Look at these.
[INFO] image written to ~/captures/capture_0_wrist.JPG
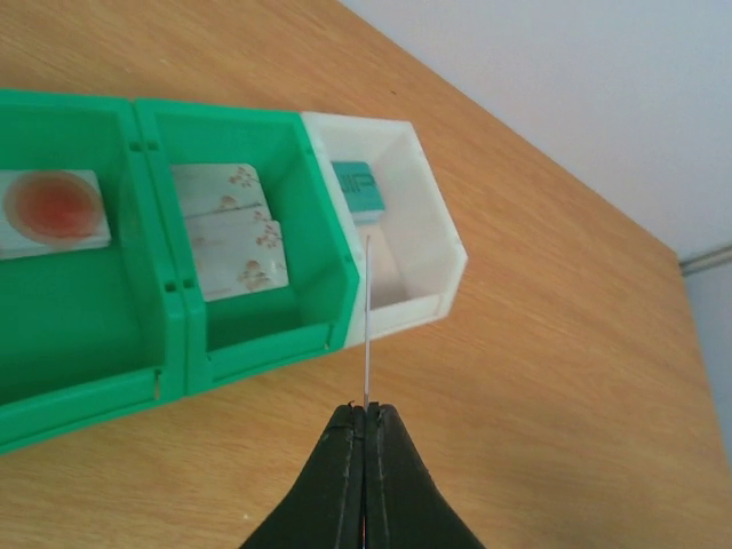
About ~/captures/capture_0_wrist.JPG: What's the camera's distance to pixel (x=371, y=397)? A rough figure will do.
around 0.38 metres
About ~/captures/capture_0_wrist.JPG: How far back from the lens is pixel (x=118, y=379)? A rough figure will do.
around 0.24 metres
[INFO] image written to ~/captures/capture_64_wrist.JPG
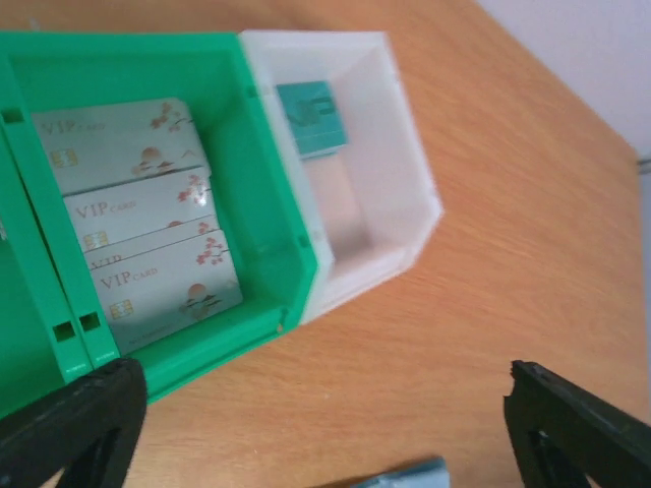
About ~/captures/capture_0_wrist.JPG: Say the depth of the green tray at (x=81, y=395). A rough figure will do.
around 0.23 metres
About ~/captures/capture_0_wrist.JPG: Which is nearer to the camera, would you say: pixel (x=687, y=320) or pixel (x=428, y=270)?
pixel (x=428, y=270)
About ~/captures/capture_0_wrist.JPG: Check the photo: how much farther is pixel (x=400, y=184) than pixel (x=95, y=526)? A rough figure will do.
around 0.18 metres
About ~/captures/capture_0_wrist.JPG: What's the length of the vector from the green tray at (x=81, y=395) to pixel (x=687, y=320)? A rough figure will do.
around 0.91 metres
